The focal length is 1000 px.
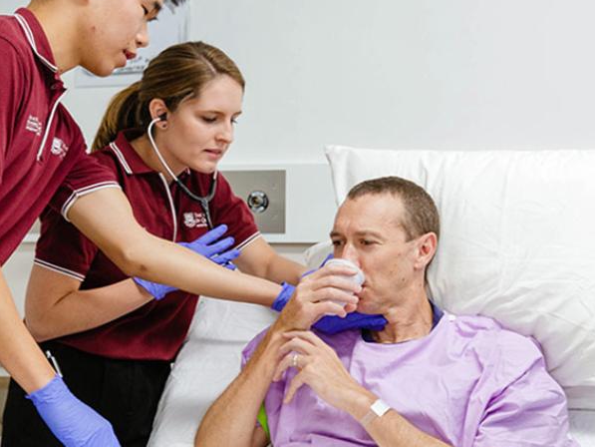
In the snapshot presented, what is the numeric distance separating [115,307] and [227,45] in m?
0.88

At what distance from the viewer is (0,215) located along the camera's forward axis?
58.9 inches

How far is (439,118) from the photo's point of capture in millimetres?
2327

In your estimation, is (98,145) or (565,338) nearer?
(565,338)

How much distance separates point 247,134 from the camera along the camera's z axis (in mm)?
2435

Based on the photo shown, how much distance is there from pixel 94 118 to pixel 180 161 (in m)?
0.66

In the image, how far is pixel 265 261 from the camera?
2096mm

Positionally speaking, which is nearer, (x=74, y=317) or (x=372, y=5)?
(x=74, y=317)

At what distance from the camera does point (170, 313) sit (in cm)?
202

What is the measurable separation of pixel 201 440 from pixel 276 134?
936mm

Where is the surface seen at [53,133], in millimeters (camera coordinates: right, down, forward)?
(-387, -143, 1568)

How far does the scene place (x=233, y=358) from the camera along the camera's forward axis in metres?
1.93

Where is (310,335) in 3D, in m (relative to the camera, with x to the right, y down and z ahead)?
(0.02, 0.19, 1.66)

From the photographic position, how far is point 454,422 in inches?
63.3

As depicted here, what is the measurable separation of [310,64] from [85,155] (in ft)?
2.68

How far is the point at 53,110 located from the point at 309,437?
0.68 meters

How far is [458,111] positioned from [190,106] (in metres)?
0.69

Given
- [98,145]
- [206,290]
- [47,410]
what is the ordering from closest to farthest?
1. [47,410]
2. [206,290]
3. [98,145]

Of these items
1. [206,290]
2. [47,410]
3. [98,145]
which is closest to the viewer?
[47,410]

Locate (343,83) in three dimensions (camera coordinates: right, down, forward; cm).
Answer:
(11, -33, 239)

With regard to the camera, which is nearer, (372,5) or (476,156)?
(476,156)

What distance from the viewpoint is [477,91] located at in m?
2.30

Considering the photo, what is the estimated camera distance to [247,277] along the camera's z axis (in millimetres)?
1831
